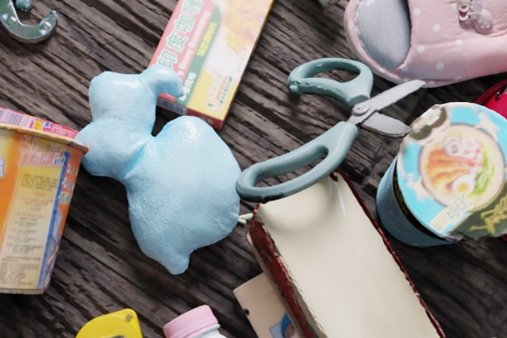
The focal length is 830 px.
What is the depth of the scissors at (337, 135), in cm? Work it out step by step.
Edges: (235, 187), (425, 84)
Physical span parallel to the image plane ≈ 17.4 cm
Span in the image = √((425 - 235)² + (187 - 84)²) = 216 px
Distance = focal length · physical span / span in the image = 830 · 17.4 / 216 = 66.9 cm
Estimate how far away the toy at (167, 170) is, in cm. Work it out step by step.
Edges: (100, 73), (216, 243)
Physical span parallel to the image plane ≈ 16.7 cm
Span in the image = √((216 - 100)² + (243 - 73)²) = 206 px
Distance = focal length · physical span / span in the image = 830 · 16.7 / 206 = 67.3 cm
